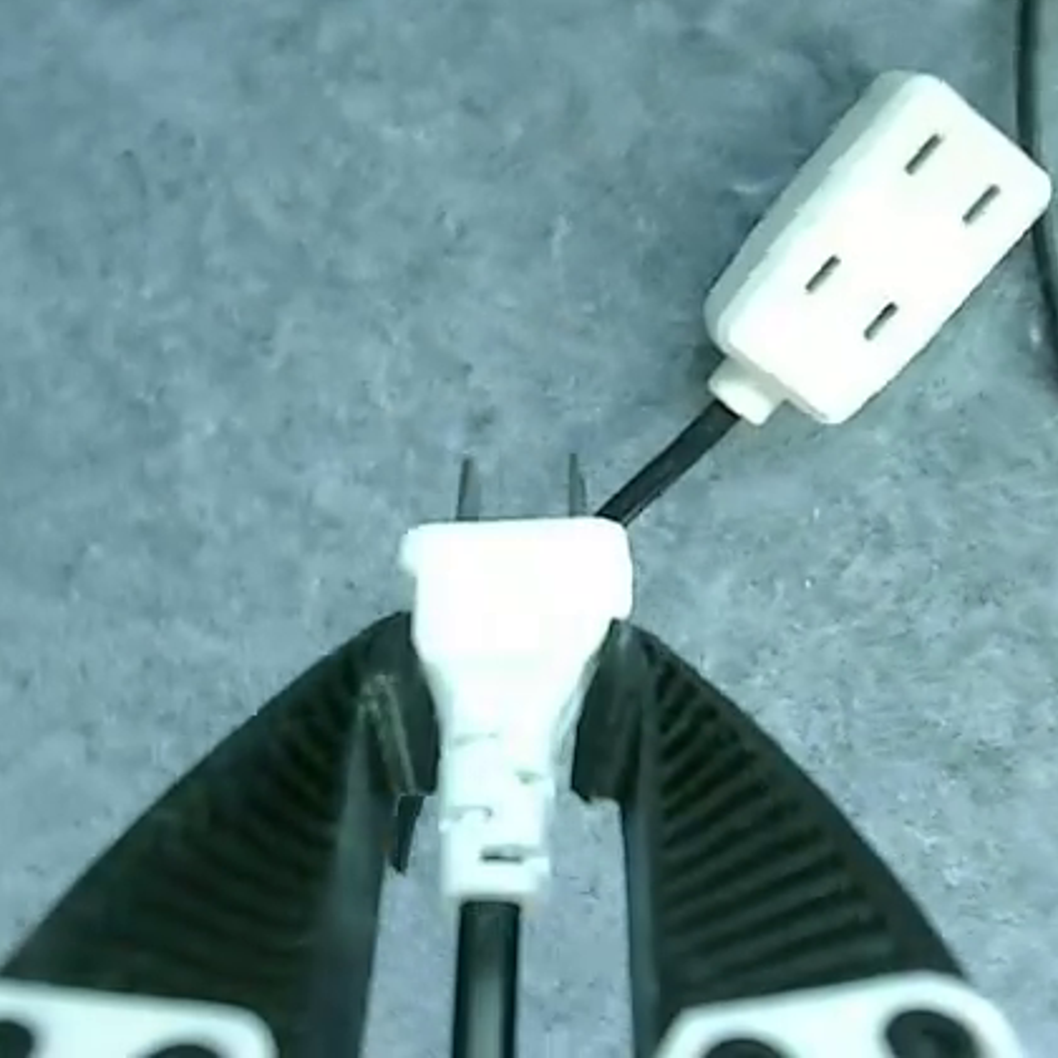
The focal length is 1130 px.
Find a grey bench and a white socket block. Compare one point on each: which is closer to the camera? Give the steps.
Grey bench: at (112, 303), depth ≈ 19.3 cm
White socket block: at (880, 248), depth ≈ 16.5 cm
Comparison: 16.5 < 19.3
Answer: white socket block
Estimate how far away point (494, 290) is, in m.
0.191
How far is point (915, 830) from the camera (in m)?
0.230
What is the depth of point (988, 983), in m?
0.246
